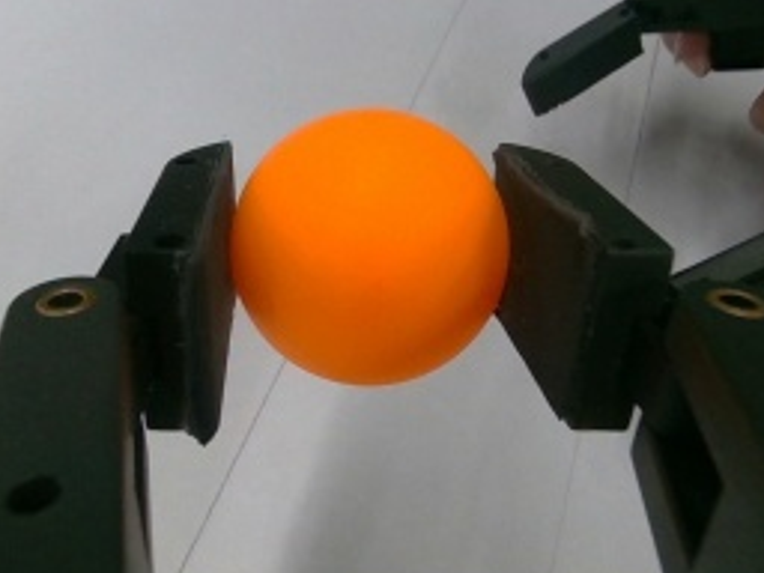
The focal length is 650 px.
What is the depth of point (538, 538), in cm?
18.3
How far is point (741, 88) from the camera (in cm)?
30.6
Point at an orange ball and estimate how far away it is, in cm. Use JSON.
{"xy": [368, 237], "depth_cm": 7.8}
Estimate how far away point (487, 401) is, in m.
0.205
